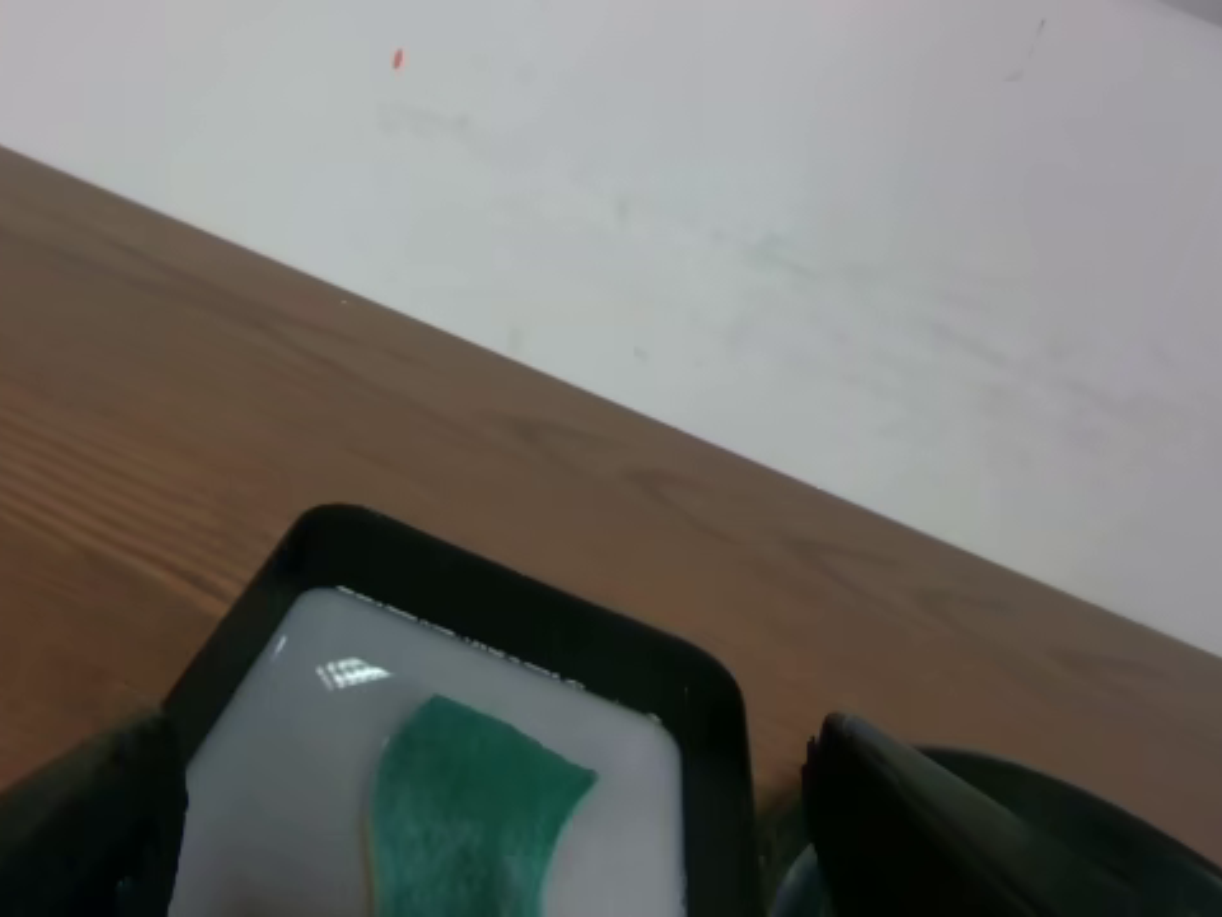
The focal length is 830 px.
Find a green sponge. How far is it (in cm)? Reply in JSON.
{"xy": [477, 793], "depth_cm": 25.1}
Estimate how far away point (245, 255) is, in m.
0.606
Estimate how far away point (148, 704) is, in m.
0.275
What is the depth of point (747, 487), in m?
0.574
